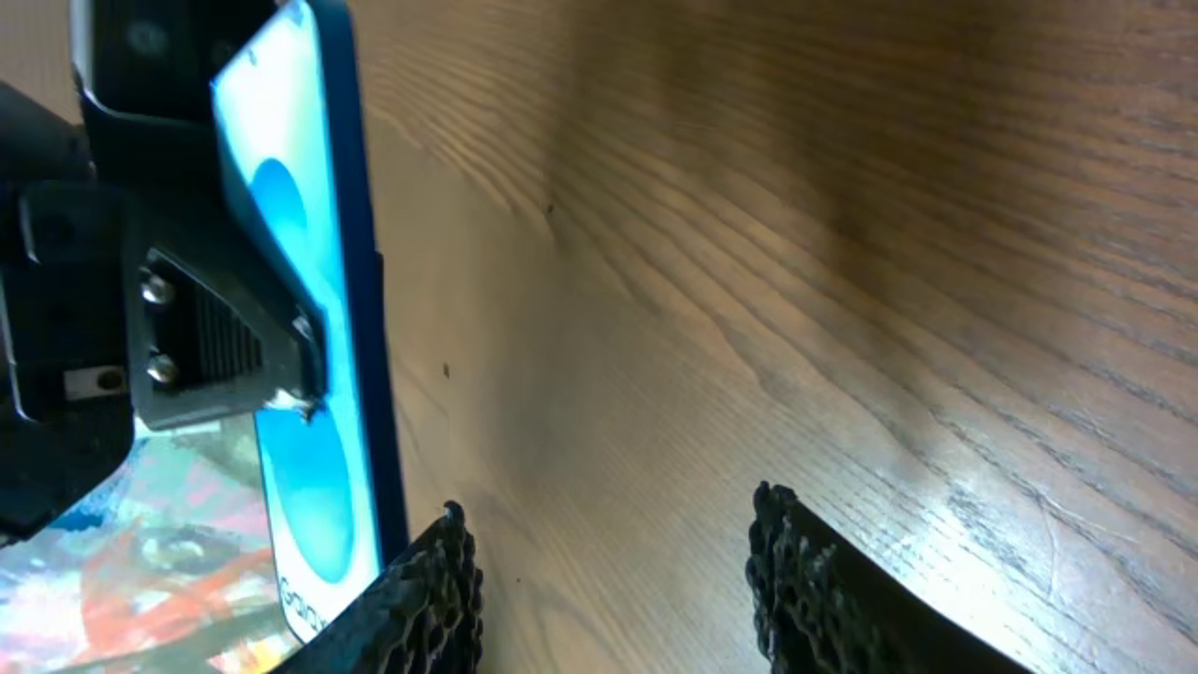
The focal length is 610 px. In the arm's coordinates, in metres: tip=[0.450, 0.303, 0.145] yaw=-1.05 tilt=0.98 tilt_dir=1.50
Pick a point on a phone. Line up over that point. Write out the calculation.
Phone: pixel (285, 87)
Where the gripper would land: (967, 463)
Offset right in the image ≈ -0.056 m
Offset up in the image ≈ 0.085 m
Image right, in the arm's axes = (cos(yaw), sin(yaw)) = (cos(-1.05), sin(-1.05)) = (0.498, -0.867)
Image up, in the arm's axes = (-sin(yaw), cos(yaw)) = (0.867, 0.498)
Move = offset right * image right + offset up * image up = -0.056 * (0.498, -0.867) + 0.085 * (0.867, 0.498) = (0.046, 0.091) m
Goal = tip + move = (0.450, 0.303) + (0.046, 0.091) = (0.496, 0.394) m
Distance to move = sqrt(0.046^2 + 0.091^2) = 0.102 m
Lined up to begin with (within 0.02 m)? 0.102 >= 0.02, so no
